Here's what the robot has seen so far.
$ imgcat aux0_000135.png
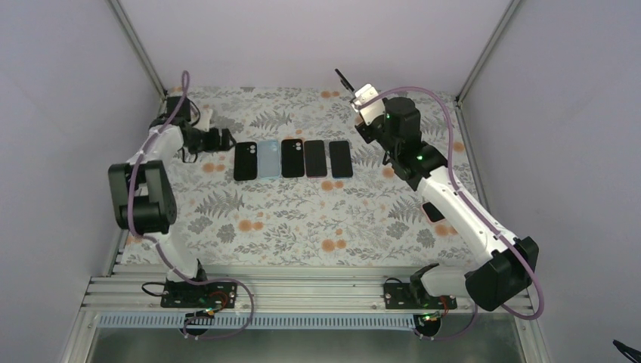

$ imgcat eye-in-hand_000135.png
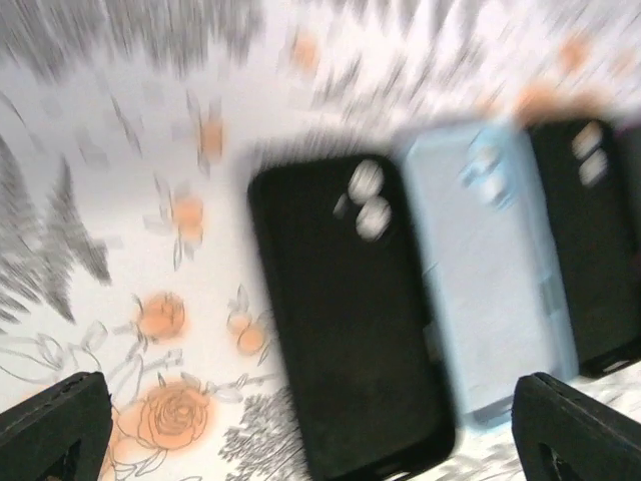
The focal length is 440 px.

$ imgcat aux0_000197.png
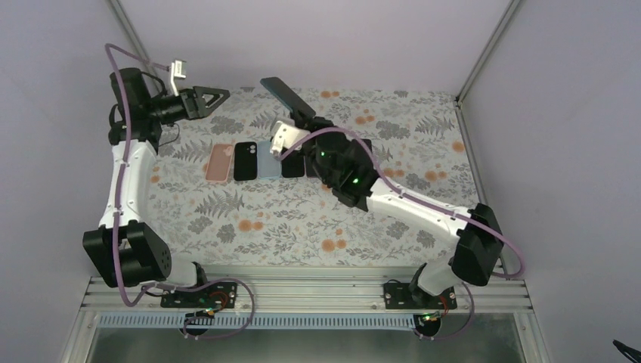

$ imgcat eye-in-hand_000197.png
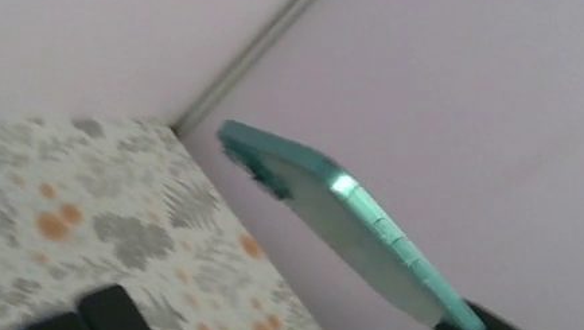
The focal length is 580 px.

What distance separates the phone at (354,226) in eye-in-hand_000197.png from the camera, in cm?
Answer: 19.6 centimetres
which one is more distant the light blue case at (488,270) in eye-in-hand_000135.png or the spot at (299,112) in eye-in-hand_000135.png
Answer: The light blue case at (488,270) in eye-in-hand_000135.png
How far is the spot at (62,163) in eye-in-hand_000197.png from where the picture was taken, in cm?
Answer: 71.0 centimetres
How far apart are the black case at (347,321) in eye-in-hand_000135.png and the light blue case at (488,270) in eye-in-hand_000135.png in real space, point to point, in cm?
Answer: 8.8 centimetres
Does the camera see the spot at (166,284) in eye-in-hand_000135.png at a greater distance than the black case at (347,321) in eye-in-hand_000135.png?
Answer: No
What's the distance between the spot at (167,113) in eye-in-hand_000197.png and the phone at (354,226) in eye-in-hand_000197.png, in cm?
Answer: 84.5 centimetres
